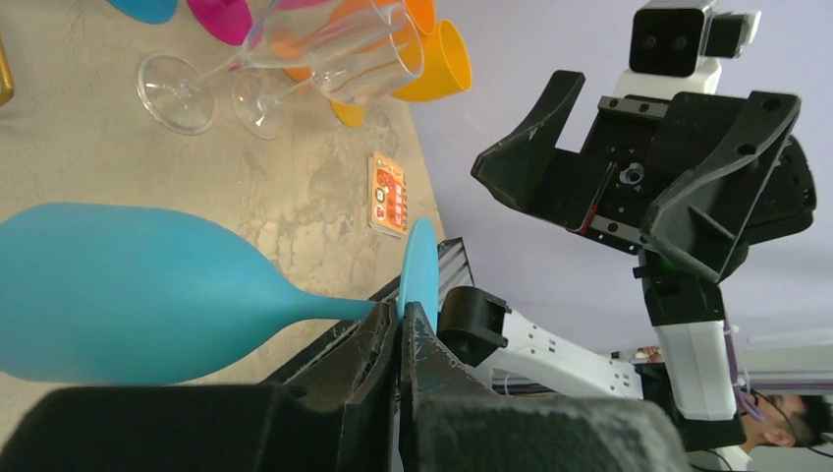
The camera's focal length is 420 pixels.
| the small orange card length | 11 cm |
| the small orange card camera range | 61 cm |
